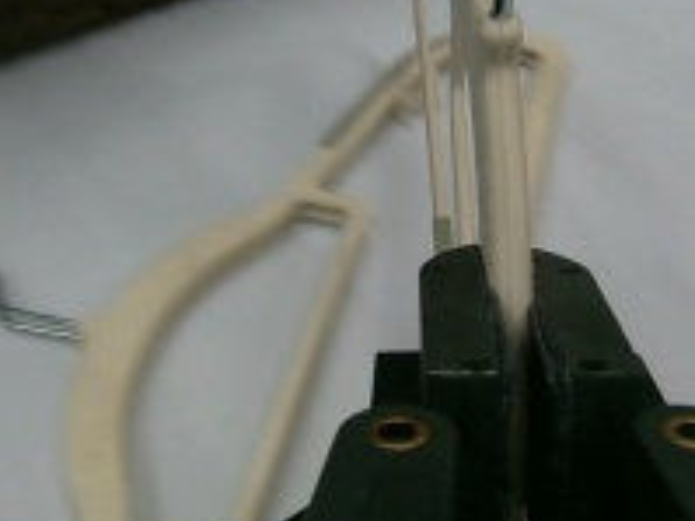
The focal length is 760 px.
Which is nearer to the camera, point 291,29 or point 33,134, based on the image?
point 33,134

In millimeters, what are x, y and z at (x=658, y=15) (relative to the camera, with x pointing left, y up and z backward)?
(-164, 129, -383)

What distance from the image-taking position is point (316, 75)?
350 mm

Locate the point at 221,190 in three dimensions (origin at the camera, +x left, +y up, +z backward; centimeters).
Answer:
(4.8, 2.7, -30.2)

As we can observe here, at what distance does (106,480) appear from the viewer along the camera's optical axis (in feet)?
0.721

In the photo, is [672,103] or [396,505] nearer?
[396,505]

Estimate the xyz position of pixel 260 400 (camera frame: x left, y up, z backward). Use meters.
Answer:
(0.026, -0.043, -0.239)

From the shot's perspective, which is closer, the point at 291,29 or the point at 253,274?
the point at 253,274

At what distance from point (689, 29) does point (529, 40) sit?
89 mm

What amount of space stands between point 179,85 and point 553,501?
0.989 feet

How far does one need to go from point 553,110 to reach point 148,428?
0.214 meters

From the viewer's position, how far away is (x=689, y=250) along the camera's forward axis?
275 millimetres

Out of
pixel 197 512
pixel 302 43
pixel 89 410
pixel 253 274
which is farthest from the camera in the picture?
pixel 302 43

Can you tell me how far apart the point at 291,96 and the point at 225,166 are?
0.051 metres

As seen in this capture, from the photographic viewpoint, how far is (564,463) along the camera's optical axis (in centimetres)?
7.6

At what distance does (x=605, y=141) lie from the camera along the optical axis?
31.7cm

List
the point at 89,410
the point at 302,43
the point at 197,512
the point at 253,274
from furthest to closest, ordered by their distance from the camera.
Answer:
the point at 302,43 > the point at 253,274 > the point at 89,410 > the point at 197,512

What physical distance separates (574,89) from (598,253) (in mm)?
102

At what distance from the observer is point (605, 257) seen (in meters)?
0.274

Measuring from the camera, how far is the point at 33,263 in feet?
0.913

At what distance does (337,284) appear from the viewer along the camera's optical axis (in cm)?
26.4

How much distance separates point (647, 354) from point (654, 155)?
106mm

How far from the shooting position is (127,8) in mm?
370
